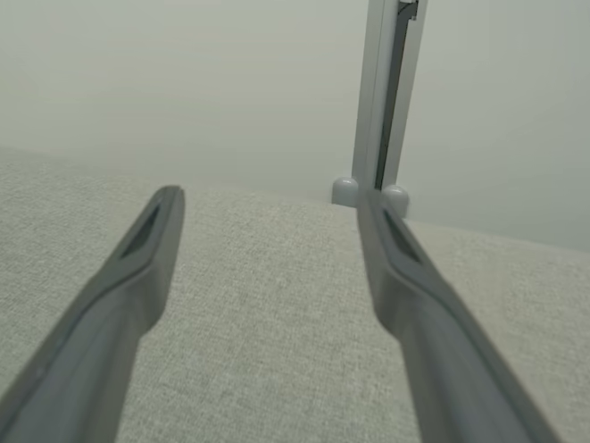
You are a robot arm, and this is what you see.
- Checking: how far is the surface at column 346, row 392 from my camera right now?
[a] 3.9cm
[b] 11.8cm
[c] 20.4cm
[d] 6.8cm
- [c] 20.4cm
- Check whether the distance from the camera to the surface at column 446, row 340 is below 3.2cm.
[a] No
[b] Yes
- [a] No
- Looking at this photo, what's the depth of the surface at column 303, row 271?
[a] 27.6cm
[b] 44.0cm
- [a] 27.6cm
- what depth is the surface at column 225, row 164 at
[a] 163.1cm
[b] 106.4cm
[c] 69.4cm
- [c] 69.4cm
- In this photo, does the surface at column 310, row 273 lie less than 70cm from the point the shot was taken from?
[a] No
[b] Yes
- [b] Yes
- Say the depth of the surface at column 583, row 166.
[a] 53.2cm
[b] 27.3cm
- [a] 53.2cm
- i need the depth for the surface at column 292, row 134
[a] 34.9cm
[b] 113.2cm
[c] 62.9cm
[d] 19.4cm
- [c] 62.9cm
